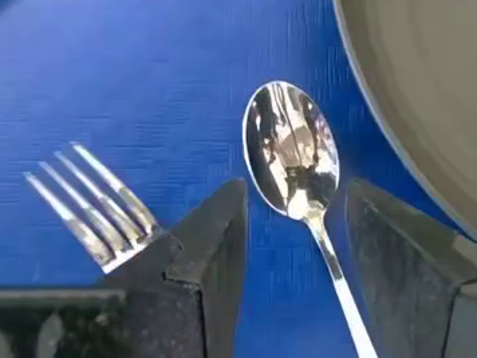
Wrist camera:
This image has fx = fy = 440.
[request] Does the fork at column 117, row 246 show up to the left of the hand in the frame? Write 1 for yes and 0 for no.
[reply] 1
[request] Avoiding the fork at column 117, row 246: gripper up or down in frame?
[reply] up
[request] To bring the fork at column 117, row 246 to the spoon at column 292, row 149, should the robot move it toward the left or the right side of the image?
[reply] right
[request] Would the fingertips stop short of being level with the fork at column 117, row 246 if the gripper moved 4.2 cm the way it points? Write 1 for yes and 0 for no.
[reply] 1
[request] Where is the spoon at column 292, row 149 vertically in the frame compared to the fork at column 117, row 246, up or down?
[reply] up
